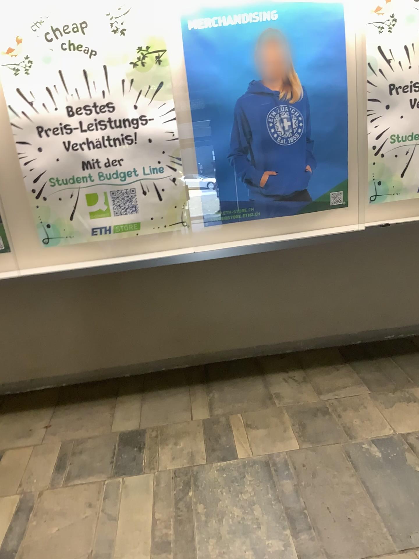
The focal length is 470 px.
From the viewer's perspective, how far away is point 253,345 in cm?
296

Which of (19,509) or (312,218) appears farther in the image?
(312,218)

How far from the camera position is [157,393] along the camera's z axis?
2.71m

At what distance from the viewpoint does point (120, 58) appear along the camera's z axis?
2354 millimetres

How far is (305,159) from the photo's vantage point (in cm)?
259

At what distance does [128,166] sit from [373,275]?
1.61 metres

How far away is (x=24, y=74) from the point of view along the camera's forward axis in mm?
2344

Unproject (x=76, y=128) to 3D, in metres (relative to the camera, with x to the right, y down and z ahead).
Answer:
(-0.69, -0.75, 2.43)

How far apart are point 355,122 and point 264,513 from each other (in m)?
2.00

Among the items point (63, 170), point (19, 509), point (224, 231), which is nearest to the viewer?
point (19, 509)

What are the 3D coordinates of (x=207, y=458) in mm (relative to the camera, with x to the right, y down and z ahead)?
(-6, 851, 2145)

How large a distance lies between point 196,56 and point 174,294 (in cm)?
132

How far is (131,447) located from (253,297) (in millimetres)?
1124

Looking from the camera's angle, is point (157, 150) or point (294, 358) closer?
point (157, 150)

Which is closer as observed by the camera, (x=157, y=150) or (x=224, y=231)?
(x=157, y=150)

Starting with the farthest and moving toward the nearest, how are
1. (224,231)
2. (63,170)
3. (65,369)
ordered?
(65,369) → (224,231) → (63,170)

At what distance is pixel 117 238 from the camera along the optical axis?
8.68 ft

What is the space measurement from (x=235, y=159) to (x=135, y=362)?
1380 millimetres

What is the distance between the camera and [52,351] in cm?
286

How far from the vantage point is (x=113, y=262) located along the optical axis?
8.42ft

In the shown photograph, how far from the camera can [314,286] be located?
2.88m

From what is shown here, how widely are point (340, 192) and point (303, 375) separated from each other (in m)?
1.08

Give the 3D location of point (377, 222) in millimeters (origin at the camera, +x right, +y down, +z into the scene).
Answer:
(978, -293, 2699)
